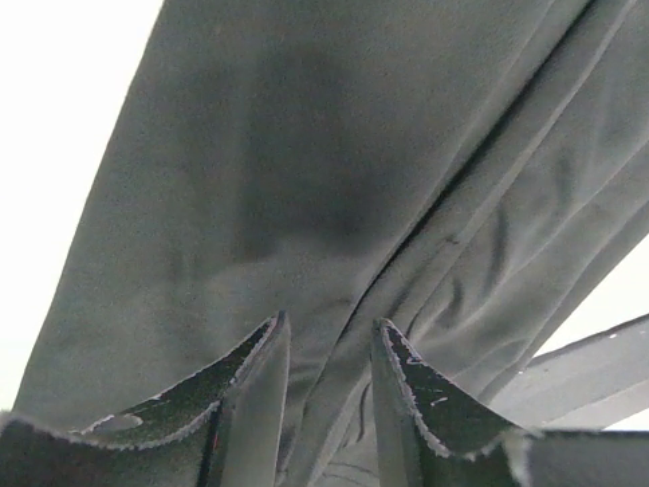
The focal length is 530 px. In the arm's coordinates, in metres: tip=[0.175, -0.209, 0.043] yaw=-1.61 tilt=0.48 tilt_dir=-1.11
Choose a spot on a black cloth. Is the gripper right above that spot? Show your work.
Black cloth: at (427, 136)
Where the gripper would land: (287, 258)
Offset right in the picture ≈ 0.048 m
Offset up in the picture ≈ 0.036 m
Picture right, in the arm's axes = (cos(yaw), sin(yaw)) = (cos(-1.61), sin(-1.61)) = (-0.039, -0.999)
Picture up, in the arm's axes = (-sin(yaw), cos(yaw)) = (0.999, -0.039)
Move = offset right × picture right + offset up × picture up = 0.048 × (-0.039, -0.999) + 0.036 × (0.999, -0.039) = (0.034, -0.049) m
Goal = tip + move = (0.175, -0.209) + (0.034, -0.049) = (0.209, -0.258) m
Length of the move = √(0.034² + (-0.049)²) = 0.060 m
Lined up (within 0.02 m)? 0.060 ≥ 0.02, so no
